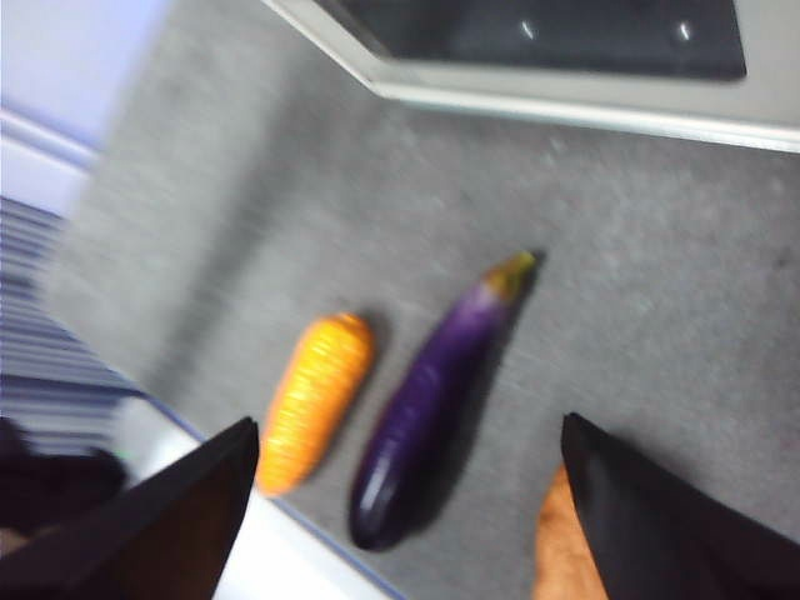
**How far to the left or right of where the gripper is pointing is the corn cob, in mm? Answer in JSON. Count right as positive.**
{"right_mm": -64}

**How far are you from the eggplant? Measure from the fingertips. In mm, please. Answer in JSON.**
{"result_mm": 203}

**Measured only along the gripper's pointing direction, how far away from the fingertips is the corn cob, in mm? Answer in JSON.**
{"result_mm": 223}

